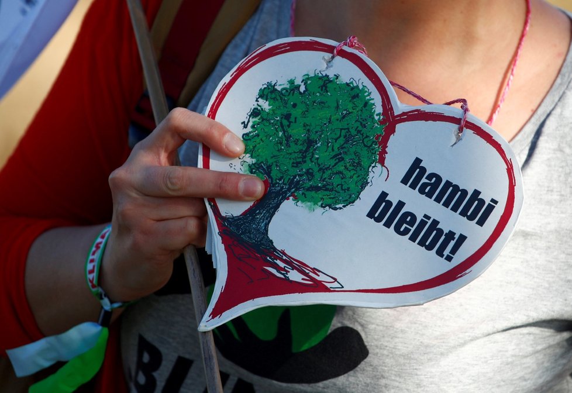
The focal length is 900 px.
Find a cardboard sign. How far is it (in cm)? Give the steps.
Pixel: (351, 188)
Edge pixels: (201, 155), (514, 223)
Apparent size = sqrt((514 - 201)**2 + (223 - 155)**2) = 320 px
True size ~ 20.0 cm
Distance = focal length * true size / apparent size = 900 * 20.0 / 320 = 56.2 cm
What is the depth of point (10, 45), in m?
0.665
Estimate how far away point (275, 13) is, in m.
0.704
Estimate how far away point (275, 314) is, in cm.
67.1
